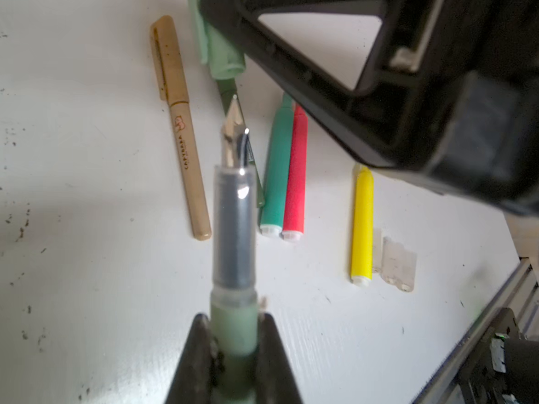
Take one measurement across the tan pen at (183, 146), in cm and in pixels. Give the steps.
True size ≈ 13.3 cm
Edge pixels: (159, 18), (202, 240)
Size in the image = √((202 - 159)² + (240 - 18)²) = 226 px
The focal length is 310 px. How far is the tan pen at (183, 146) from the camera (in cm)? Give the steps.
Distance from the camera = focal length × true size / size in the image = 310 × 13.3 / 226 = 18.2 cm
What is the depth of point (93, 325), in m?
0.142
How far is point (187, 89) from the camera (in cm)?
20.9
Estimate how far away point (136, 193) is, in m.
0.169
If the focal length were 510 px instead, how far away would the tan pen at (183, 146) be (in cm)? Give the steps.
Distance from the camera = focal length × true size / size in the image = 510 × 13.3 / 226 = 30.0 cm
